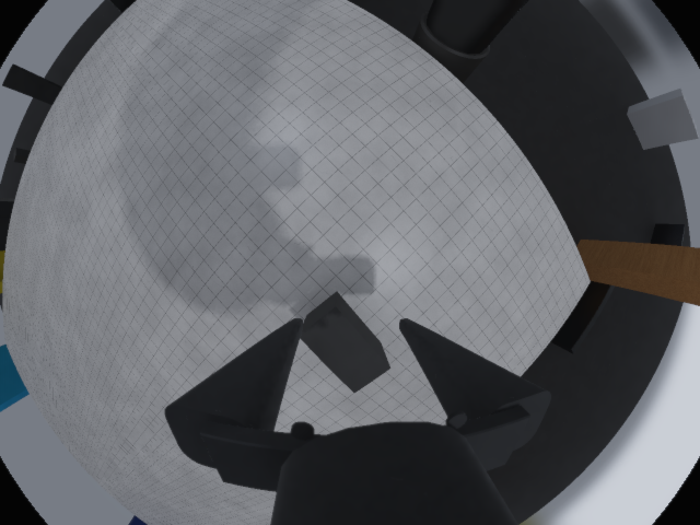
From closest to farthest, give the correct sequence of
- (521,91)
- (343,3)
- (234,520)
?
(343,3) → (234,520) → (521,91)

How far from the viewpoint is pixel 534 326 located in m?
0.237

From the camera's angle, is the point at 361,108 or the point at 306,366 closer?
the point at 361,108

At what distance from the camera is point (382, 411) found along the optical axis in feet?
0.783

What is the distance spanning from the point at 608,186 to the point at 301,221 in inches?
84.37

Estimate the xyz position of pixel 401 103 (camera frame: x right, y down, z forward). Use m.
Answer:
(0.051, -0.157, 0.207)

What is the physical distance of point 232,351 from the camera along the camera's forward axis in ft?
0.741

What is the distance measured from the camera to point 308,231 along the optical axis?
21.7cm

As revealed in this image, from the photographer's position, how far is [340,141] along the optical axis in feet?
0.688

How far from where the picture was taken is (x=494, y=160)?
21.6 cm

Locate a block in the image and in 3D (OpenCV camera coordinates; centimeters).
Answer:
[345, 343], at (-0.4, 6.0, 17.5)

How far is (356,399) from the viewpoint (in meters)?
0.236

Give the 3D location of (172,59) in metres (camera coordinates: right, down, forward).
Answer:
(-0.232, -0.265, 0.186)

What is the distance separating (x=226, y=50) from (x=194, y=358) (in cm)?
35.8

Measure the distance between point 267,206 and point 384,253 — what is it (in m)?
0.114

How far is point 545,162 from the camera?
1004 millimetres

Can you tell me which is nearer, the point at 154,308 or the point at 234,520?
the point at 154,308

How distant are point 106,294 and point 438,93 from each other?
467mm
